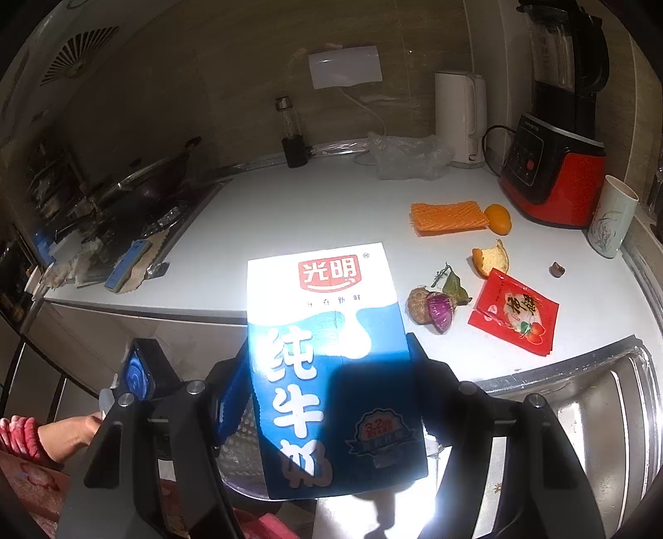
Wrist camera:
1. How far is the point at [370, 416] from the milk carton seen at [327, 352]?
A. 0.7 inches
B. 1.9 inches
C. 1.2 inches
D. 0.4 inches
C. 1.2 inches
2. How far is the point at [293, 285] from me, looking through this camera?
A. 4.2 inches
B. 2.2 inches
A. 4.2 inches
3. What's the depth to the milk carton seen at [327, 352]?
A. 1.5 inches
B. 5.9 inches
C. 3.7 inches
D. 2.4 inches
C. 3.7 inches
4. The point at [480, 121] and the point at [390, 113]: which is further from the camera?
A. the point at [390, 113]
B. the point at [480, 121]
A. the point at [390, 113]
5. Find the distance between the point at [325, 195] and the camera.
A. 51.1 inches
B. 13.9 inches
C. 21.5 inches
D. 33.1 inches
C. 21.5 inches
6. What's the distance to the point at [250, 120] from the camera position?
A. 14.8 inches
B. 26.3 inches
C. 4.7 inches
D. 8.4 inches
B. 26.3 inches
